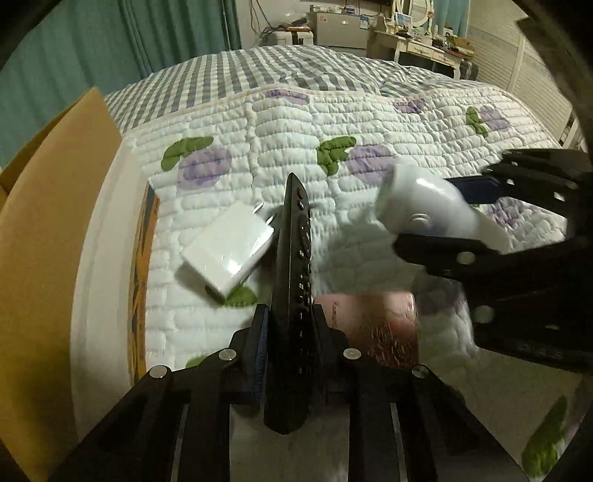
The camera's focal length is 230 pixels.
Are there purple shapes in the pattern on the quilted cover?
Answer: Yes, there are
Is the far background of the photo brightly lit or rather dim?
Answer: Rather dim
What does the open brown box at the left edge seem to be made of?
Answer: Cardboard
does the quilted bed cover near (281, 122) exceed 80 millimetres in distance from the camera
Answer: yes
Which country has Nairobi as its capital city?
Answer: Nairobi is the capital of Kenya.
